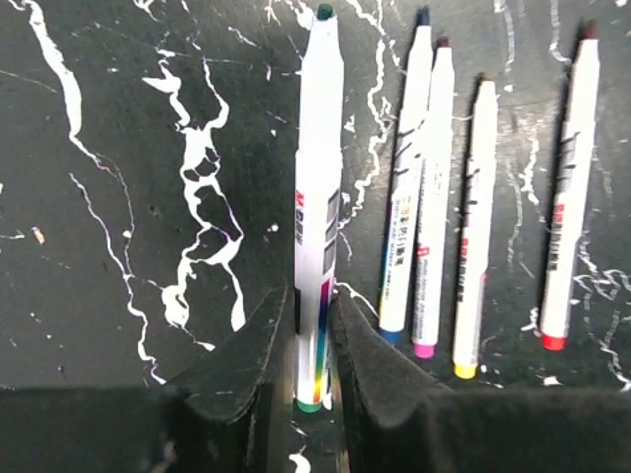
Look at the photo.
**Which sits in front relative to the camera, the point at (81, 116) or the white pen at pixel (318, 162)?**
the white pen at pixel (318, 162)

**how far away is the point at (215, 121) from the camera in this shot
[m]**
0.199 m

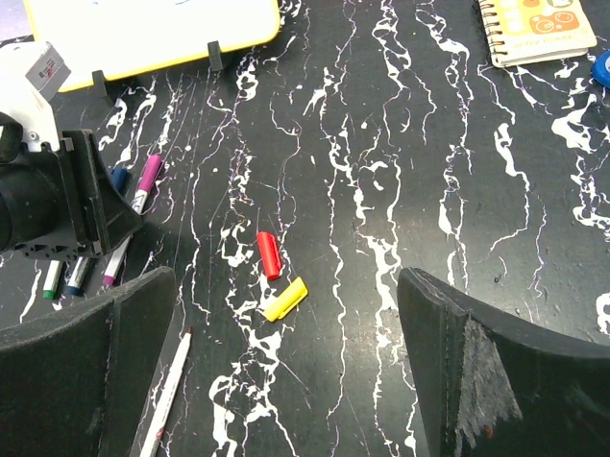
**Which sits in front relative to the camera, the yellow cap at pixel (285, 299) or the point at (418, 95)?**
the yellow cap at pixel (285, 299)

**how far away is the red cap at pixel (269, 254) from the camera in this shot
[m]**
0.323 m

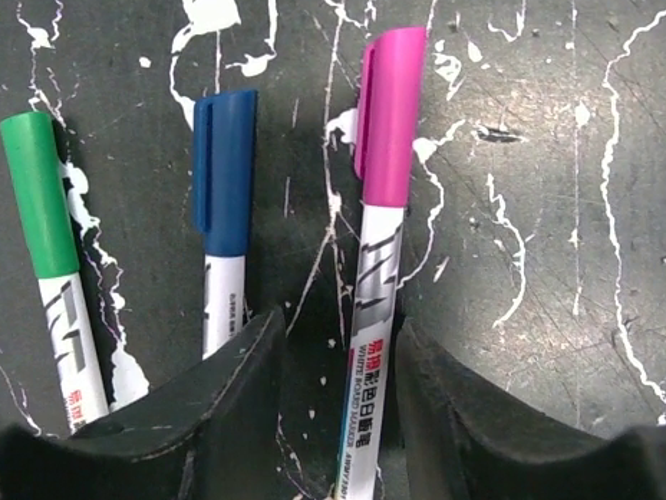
**Which sits in front relative to the camera, the green pen at pixel (46, 246) or the point at (170, 392)?**
the point at (170, 392)

**how far away is the purple pen at pixel (376, 237) from the camera in this shot
[m]**
0.139 m

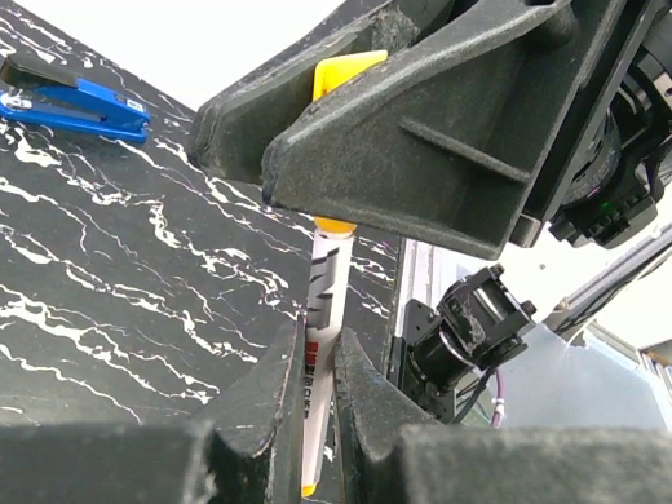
**Which sits in front relative to the camera, the yellow pen at pixel (323, 304) or the point at (129, 22)?**
the yellow pen at pixel (323, 304)

**how far away is the point at (517, 197) from the camera in this shot
[m]**
0.140 m

